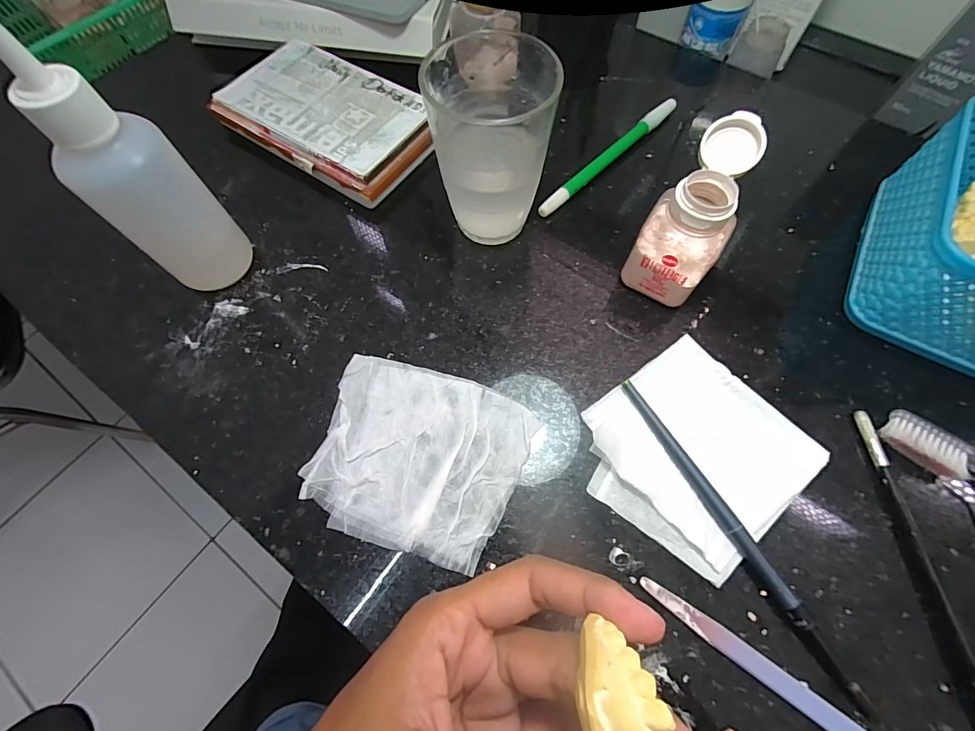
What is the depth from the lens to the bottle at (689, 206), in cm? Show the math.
Edges: (754, 113), (648, 297)
True span parallel to the image plane ≈ 11.6 cm
Span in the image = √((754 − 648)² + (297 − 113)²) = 212 px
Focal length ≈ 420 px
Distance = focal length × true span ÷ span in the image = 420 × 11.6 ÷ 212 = 23.0 cm
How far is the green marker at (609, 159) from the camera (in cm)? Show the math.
Edges: (539, 215), (676, 100)
True span parallel to the image plane ≈ 12.6 cm
Span in the image = √((676 − 539)² + (215 − 100)²) = 179 px
Distance = focal length × true span ÷ span in the image = 420 × 12.6 ÷ 179 = 29.6 cm
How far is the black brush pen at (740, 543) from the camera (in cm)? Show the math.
Edges: (622, 383), (873, 721)
True span parallel to the image plane ≈ 19.9 cm
Span in the image = √((873 − 622)² + (721 − 383)²) = 421 px
Distance = focal length × true span ÷ span in the image = 420 × 19.9 ÷ 421 = 19.9 cm
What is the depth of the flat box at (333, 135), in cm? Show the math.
Edges: (248, 68), (418, 165)
True span parallel to the image plane ≈ 14.2 cm
Span in the image = √((418 − 248)² + (165 − 68)²) = 196 px
Distance = focal length × true span ÷ span in the image = 420 × 14.2 ÷ 196 = 30.4 cm
